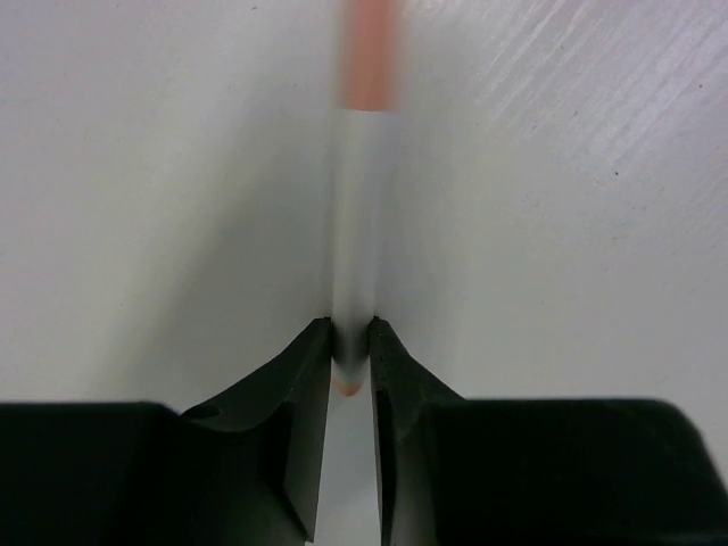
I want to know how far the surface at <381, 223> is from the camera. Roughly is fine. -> 13 cm
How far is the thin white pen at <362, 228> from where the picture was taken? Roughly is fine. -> 13 cm
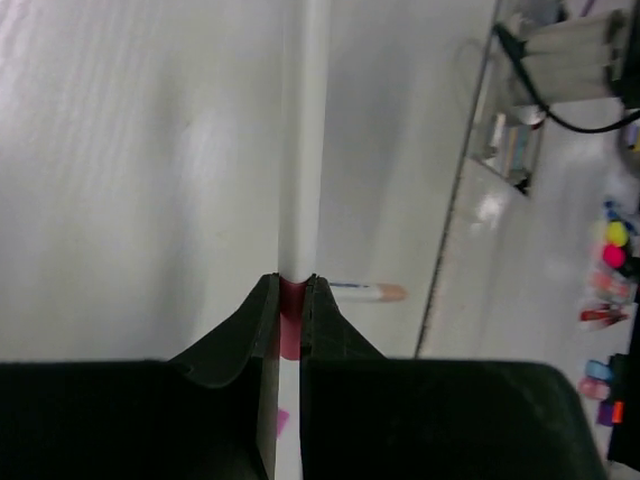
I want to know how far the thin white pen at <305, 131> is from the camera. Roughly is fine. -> 13 cm
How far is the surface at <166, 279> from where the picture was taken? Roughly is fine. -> 21 cm
